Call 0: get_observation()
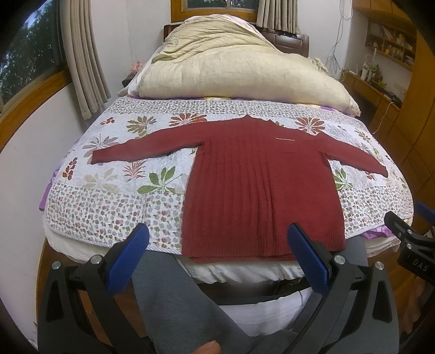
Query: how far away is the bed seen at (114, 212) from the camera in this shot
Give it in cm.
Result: 38.9 cm
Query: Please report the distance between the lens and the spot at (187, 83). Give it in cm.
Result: 80.4 cm
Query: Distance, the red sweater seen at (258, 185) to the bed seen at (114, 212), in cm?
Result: 41.1 cm
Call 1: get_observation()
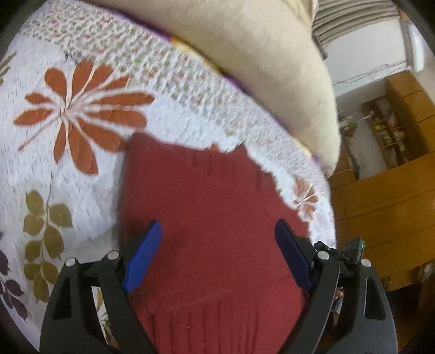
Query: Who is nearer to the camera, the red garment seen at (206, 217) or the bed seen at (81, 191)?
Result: the bed
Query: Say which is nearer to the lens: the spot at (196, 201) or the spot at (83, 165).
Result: the spot at (83, 165)
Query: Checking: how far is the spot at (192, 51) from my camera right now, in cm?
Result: 30.7 cm
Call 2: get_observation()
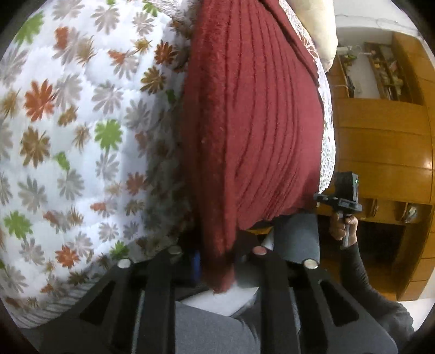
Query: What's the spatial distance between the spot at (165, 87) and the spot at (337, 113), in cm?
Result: 210.6 cm
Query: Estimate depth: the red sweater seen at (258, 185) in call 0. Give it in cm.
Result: 45.5 cm
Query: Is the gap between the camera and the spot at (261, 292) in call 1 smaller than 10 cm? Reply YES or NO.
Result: NO
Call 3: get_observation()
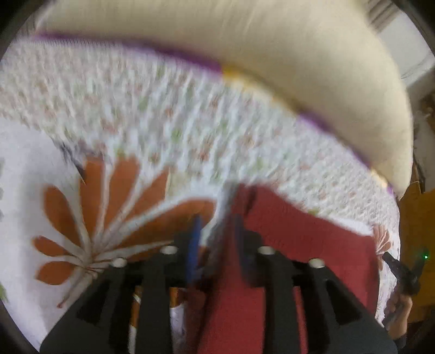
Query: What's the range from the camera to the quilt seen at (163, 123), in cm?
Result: 16.5 cm
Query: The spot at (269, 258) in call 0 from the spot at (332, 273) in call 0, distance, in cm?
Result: 35.2 cm
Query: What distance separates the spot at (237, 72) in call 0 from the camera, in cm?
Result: 77.7 cm
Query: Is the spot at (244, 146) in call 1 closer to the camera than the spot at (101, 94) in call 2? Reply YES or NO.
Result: NO
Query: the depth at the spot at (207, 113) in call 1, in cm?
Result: 29.0 cm
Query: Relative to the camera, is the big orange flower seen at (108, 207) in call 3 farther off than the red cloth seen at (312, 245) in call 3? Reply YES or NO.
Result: NO
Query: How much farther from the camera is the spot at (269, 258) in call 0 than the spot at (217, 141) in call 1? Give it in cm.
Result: 8.1 cm
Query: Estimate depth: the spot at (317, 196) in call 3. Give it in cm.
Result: 23.2 cm
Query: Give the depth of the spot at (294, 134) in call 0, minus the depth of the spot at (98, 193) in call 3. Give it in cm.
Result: 54.7 cm
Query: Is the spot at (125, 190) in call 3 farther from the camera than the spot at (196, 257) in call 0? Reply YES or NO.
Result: NO
